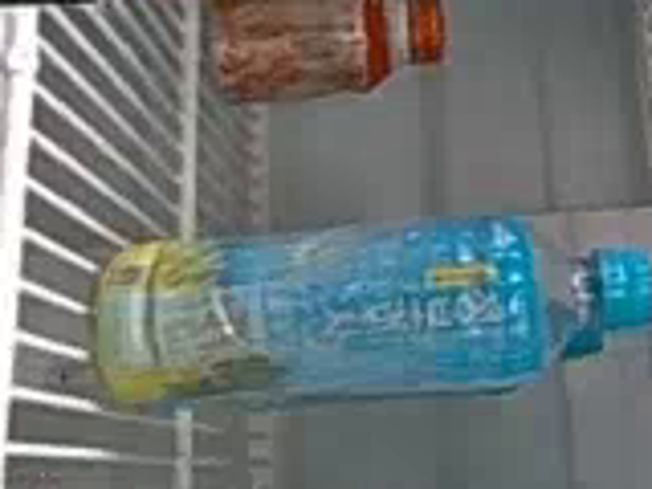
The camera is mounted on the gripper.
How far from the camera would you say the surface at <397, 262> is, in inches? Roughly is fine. ~12 inches
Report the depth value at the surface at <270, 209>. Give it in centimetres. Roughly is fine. ~64 centimetres
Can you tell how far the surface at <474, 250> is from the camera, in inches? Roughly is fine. ~12 inches
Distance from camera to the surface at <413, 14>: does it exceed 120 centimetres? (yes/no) no
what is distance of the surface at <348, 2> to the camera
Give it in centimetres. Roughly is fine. ~49 centimetres
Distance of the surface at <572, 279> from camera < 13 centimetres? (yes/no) no
